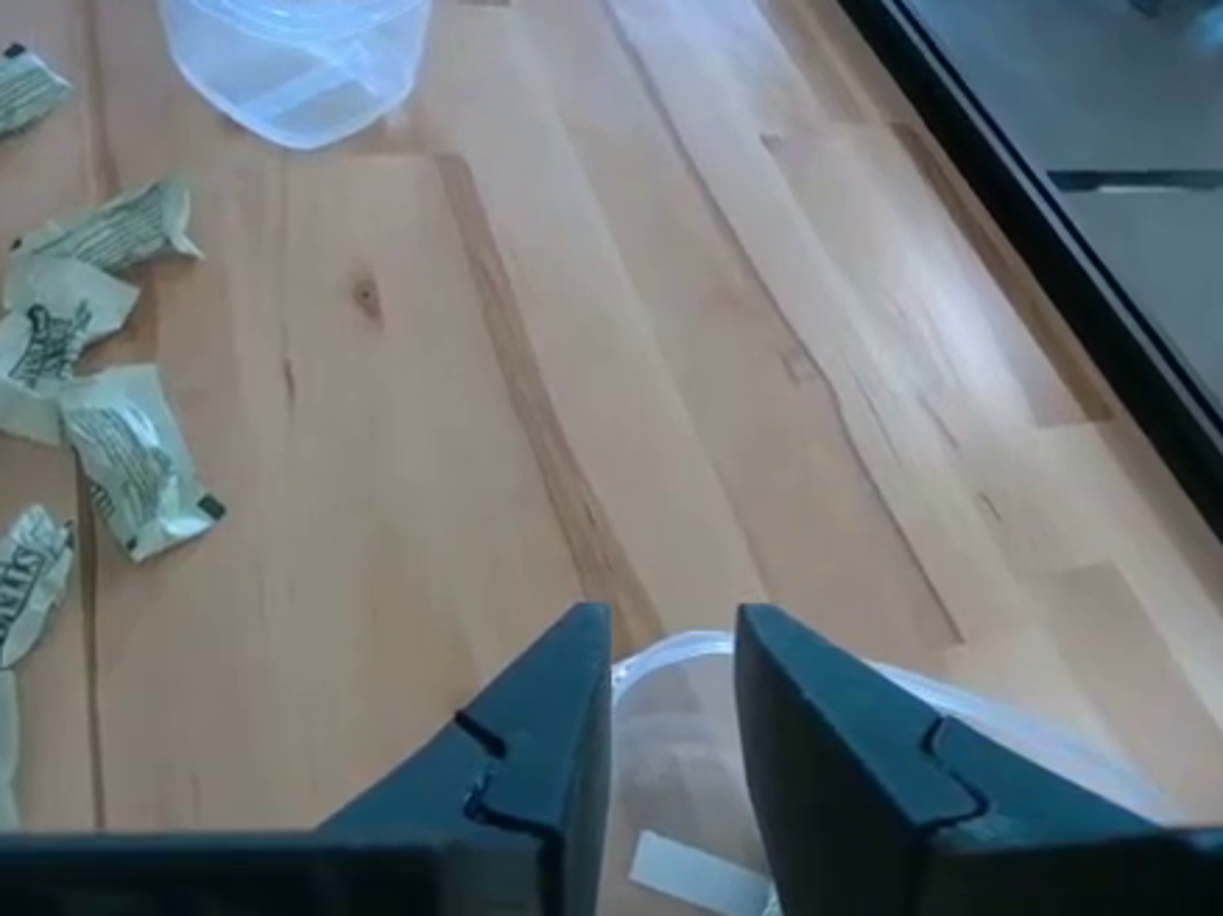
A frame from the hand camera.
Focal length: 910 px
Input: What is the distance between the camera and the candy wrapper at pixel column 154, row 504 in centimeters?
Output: The camera is 22.3 centimetres from the candy wrapper at pixel column 154, row 504.
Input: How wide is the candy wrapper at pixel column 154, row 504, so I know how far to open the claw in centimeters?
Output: Maybe 2.3 centimetres.
